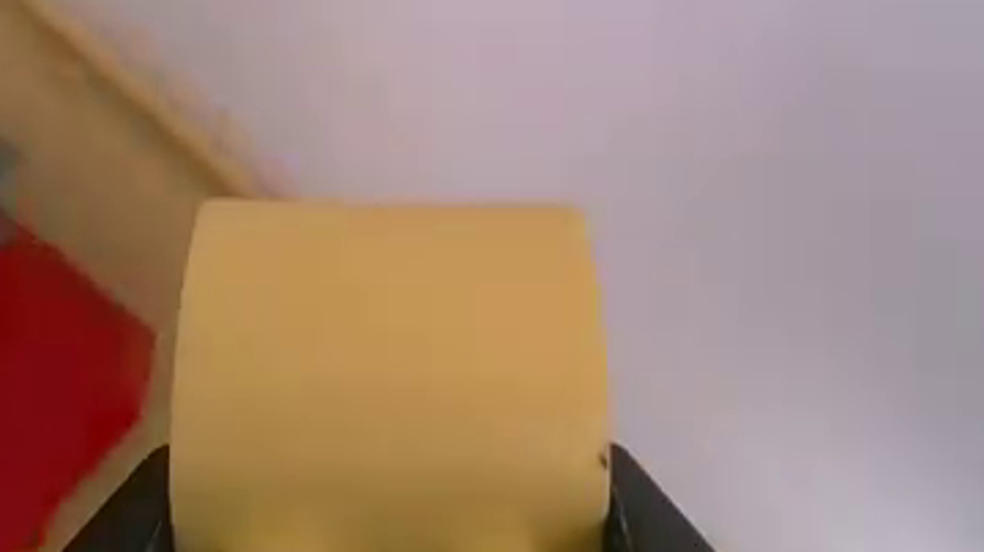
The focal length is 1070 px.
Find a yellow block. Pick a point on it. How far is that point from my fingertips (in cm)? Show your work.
Where the fingertips would meet: pixel (373, 507), depth ≈ 9.5 cm
Yellow block: pixel (389, 444), depth ≈ 8.1 cm
Ahead = object depth − fingertip depth = 8.1 − 9.5 = -1.4 cm
Right of the fingertips ≈ 0.1 cm
Down from the fingertips ≈ -1.0 cm
Total distance = √(ahead² + right² + down²) = √((-1.4)² + 0.1² + (-1.0)²) = 1.7 cm
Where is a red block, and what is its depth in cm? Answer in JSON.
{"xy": [20, 383], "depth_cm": 14.6}
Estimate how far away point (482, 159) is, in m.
0.181
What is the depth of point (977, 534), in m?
0.207
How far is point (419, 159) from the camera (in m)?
0.179
